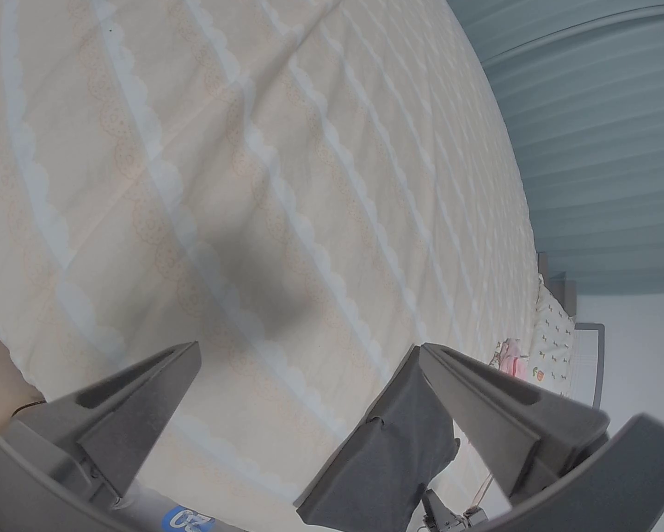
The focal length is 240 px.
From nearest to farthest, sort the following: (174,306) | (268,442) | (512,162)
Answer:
1. (174,306)
2. (268,442)
3. (512,162)

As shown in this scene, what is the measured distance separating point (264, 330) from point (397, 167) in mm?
226

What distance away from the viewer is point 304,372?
188 millimetres

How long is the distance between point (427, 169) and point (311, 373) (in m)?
0.291

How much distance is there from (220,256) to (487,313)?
55.3cm

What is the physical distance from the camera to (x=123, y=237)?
102 millimetres

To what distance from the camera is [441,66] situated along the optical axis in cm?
39.6

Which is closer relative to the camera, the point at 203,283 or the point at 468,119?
the point at 203,283

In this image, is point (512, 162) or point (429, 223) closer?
point (429, 223)

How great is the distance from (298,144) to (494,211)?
567 mm

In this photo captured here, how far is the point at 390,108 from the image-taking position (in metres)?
0.259

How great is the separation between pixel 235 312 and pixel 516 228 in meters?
0.955

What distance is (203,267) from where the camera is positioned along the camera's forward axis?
0.135 m

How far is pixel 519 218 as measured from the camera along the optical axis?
81.0 centimetres

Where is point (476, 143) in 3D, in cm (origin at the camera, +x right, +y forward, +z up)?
(35.3, 48.3, 27.9)

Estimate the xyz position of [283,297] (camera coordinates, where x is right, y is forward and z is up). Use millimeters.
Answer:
(-35, 174, -24)

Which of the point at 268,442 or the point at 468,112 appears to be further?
the point at 468,112

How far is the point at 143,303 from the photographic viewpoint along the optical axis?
11.2cm

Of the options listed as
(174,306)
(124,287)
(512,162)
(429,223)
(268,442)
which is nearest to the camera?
(124,287)

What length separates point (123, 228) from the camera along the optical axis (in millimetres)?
102

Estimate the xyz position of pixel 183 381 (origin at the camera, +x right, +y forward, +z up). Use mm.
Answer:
(-57, 80, -47)

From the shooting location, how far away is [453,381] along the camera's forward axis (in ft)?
0.245

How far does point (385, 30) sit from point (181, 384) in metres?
0.480
